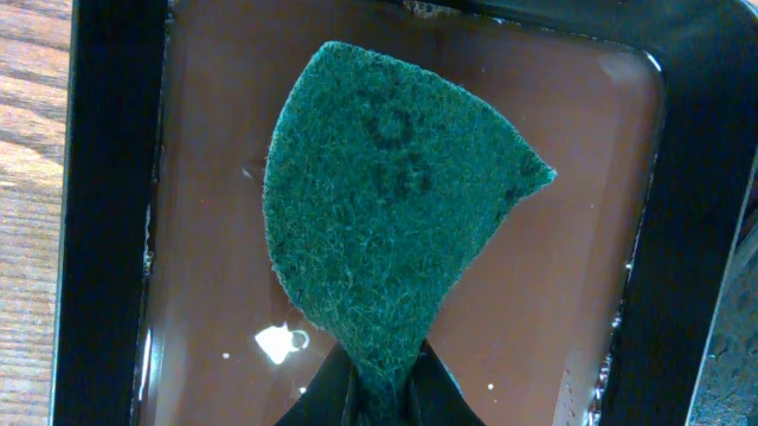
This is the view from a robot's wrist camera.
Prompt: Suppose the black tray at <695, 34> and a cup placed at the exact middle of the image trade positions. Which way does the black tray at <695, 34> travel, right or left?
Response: Left

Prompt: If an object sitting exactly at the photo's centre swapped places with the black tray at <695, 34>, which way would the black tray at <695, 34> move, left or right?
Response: Left

